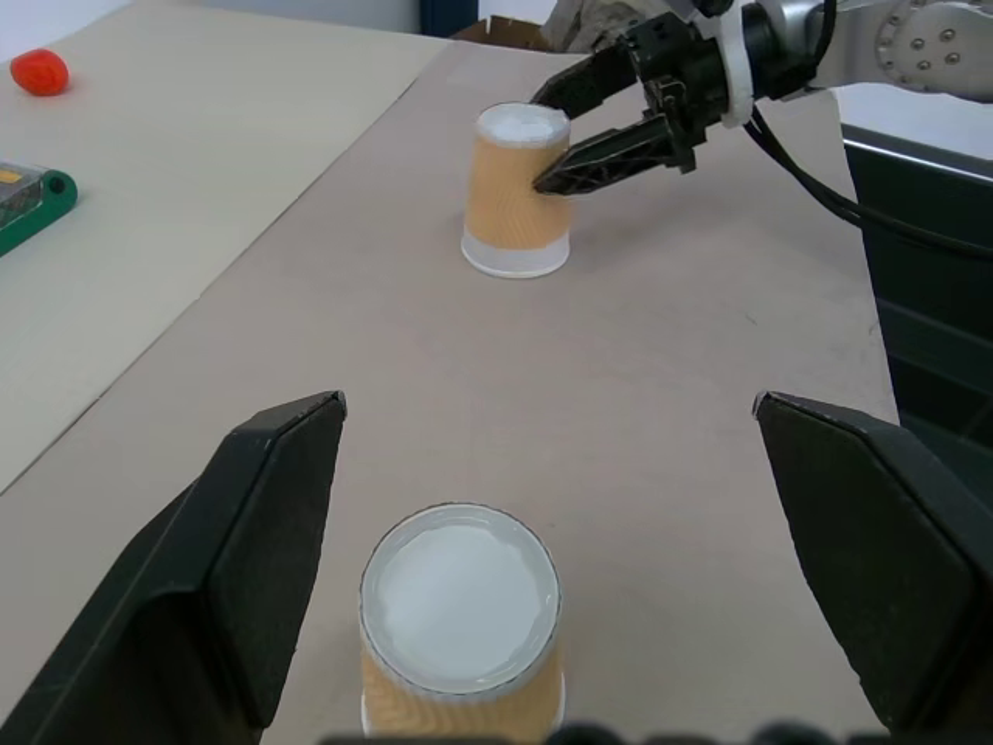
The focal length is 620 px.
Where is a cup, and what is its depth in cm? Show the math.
Pixel: (460, 598)
Edges: (360, 622), (557, 622)
Size in pixels = 557 - 360 = 197 px
True size ≈ 4.7 cm
Depth = focal length · true size / size in pixels = 620 · 4.7 / 197 = 14.8 cm
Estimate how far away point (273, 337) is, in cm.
34.2
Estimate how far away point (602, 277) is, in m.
0.384
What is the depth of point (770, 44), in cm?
32.3
